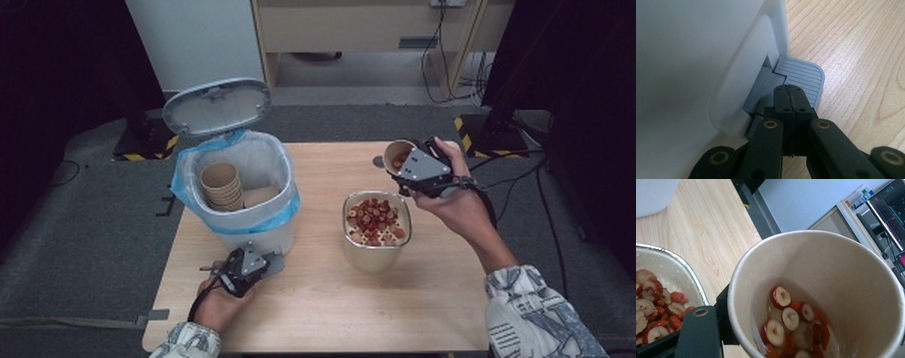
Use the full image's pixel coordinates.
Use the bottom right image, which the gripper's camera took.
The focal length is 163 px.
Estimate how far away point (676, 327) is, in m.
0.149
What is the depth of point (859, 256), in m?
0.090
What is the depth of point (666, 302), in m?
0.154
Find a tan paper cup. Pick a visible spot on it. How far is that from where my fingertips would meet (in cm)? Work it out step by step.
Where the fingertips would meet: pixel (806, 278), depth ≈ 11.2 cm
Tan paper cup: pixel (815, 291), depth ≈ 12.7 cm
Ahead = object depth − fingertip depth = 12.7 − 11.2 = 1.5 cm
Right of the fingertips ≈ 0.8 cm
Down from the fingertips ≈ 1.1 cm
Straight-line distance = √(ahead² + right² + down²) = √(1.5² + 0.8² + 1.1²) = 2.0 cm
